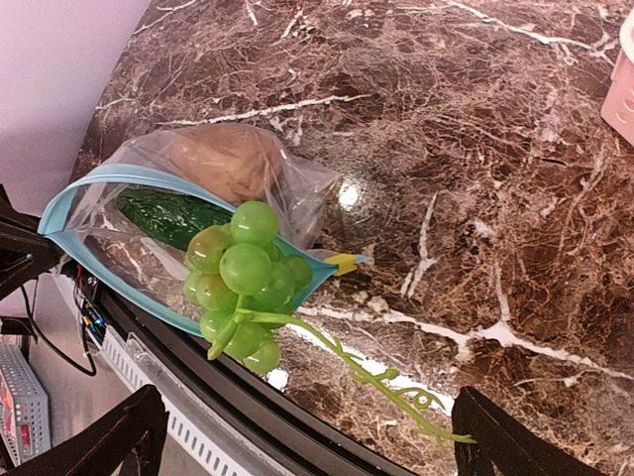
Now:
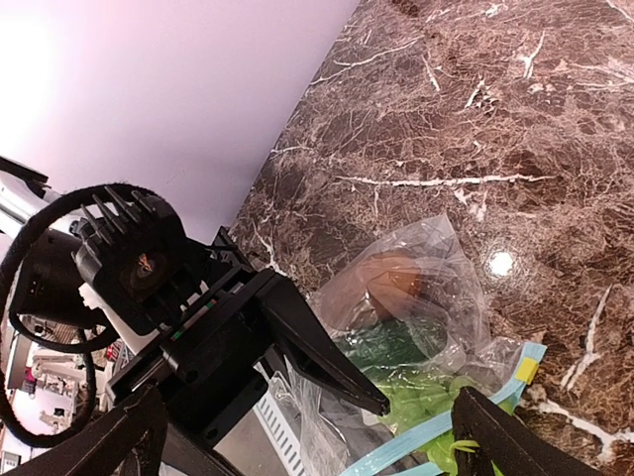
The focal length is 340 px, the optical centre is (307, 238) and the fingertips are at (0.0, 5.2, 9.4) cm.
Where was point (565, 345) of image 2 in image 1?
[397, 254]
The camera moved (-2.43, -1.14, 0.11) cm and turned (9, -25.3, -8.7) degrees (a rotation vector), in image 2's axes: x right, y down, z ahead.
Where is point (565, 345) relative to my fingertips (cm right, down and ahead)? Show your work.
In image 1: (397, 254)
Lens distortion: too large to triangulate
Estimated depth ≈ 16.8 cm
Right of the camera ≈ 16.6 cm
Down from the camera ≈ 6.9 cm
Offset = (right, down, depth) − fingertips = (16.6, 6.9, 16.8) − (0.0, 5.2, 9.4) = (16.6, 1.7, 7.4) cm
Between the fingers? no
